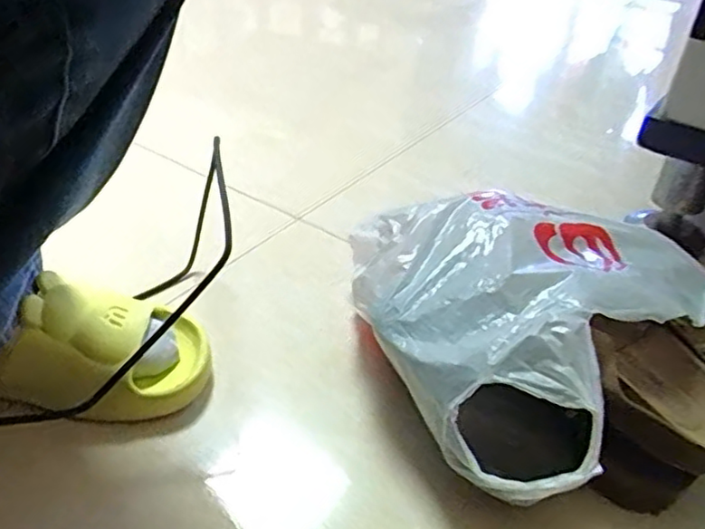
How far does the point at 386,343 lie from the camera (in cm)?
43.3

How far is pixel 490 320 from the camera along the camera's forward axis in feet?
1.361

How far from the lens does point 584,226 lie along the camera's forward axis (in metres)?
0.505

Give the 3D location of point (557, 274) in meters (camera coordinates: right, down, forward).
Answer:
(0.128, 0.007, 0.430)

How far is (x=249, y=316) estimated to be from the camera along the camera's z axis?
0.551m

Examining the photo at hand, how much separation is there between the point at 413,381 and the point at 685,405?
0.160 m

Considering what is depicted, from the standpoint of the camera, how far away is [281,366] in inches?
19.81

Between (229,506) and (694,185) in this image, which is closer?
(229,506)

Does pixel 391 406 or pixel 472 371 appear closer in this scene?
pixel 472 371

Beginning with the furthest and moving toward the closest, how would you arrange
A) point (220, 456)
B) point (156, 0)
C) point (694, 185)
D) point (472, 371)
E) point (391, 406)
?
point (694, 185) > point (391, 406) > point (220, 456) > point (472, 371) > point (156, 0)

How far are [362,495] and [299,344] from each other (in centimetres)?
14.6

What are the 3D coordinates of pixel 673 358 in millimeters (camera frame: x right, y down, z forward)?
(194, 57, 420)

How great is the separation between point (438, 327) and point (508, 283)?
0.170 feet

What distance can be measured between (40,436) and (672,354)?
16.03 inches

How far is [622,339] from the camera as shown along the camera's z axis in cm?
41.5

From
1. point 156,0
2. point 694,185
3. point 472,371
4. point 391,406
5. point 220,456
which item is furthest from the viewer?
point 694,185

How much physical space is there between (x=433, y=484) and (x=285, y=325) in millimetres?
181

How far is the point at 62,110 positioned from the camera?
12.51 inches

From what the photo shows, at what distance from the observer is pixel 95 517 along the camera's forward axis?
1.275ft

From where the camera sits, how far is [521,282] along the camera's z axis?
428mm

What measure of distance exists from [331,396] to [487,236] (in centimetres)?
16.0

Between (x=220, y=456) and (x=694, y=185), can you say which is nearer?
(x=220, y=456)

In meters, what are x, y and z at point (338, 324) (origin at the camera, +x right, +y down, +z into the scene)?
(-0.012, 0.050, 0.546)
